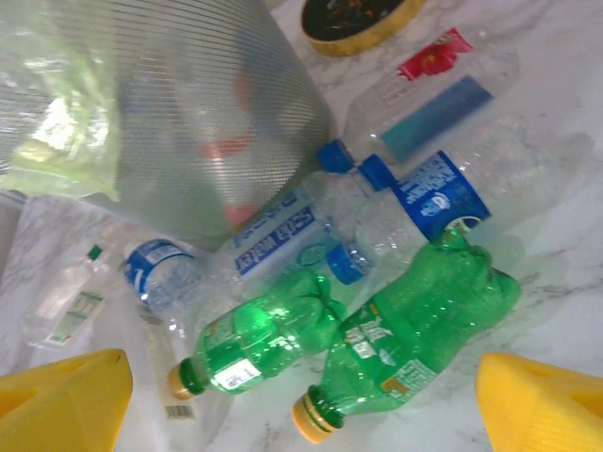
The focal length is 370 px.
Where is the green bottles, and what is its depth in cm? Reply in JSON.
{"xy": [264, 339], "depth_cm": 26.3}
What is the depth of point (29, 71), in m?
0.158
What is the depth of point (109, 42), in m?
0.174
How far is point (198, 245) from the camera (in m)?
0.350
